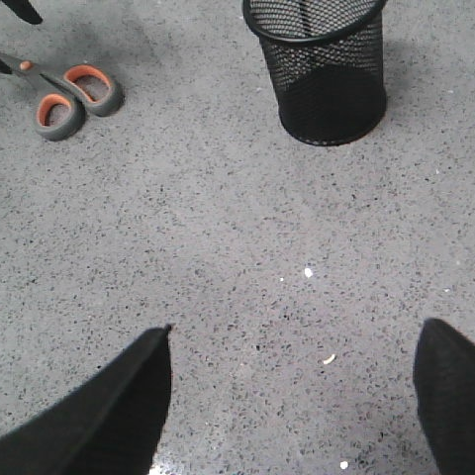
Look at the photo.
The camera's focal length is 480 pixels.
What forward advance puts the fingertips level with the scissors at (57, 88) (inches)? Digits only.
14.0
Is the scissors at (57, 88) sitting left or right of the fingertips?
left
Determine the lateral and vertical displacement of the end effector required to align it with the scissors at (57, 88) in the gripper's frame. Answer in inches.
left 8.2, then up 1.3
